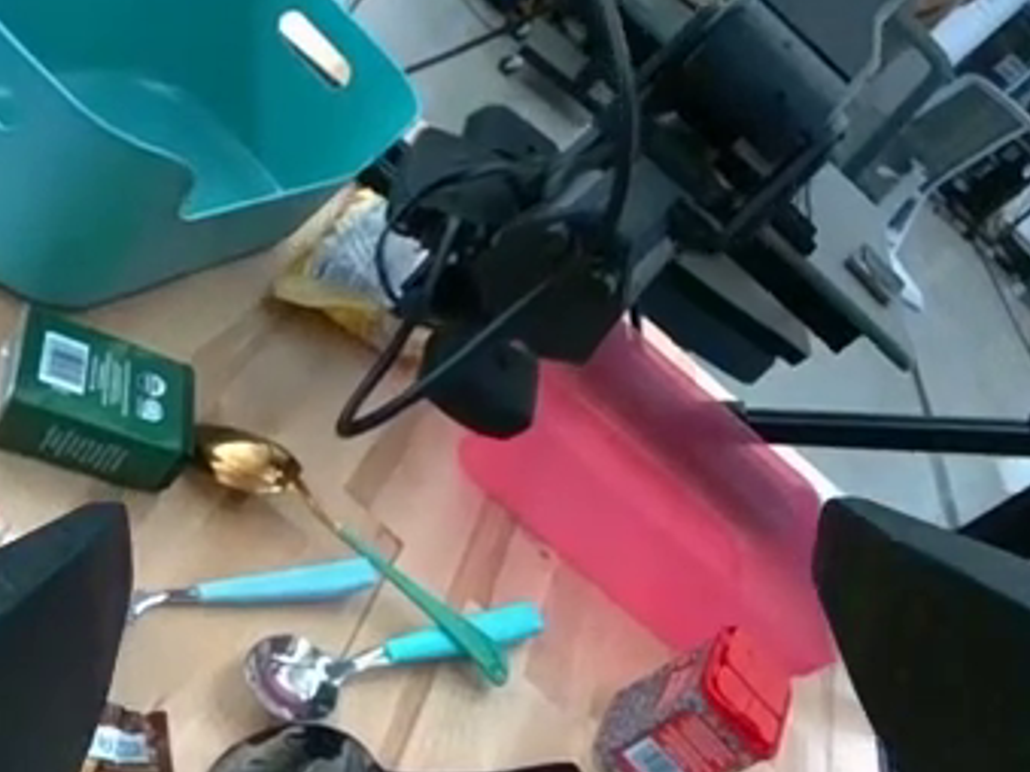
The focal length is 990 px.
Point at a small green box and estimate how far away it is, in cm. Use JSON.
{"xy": [92, 402], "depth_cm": 40.7}
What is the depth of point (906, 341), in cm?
117.1
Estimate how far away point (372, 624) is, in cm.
46.2
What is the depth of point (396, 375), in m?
0.608
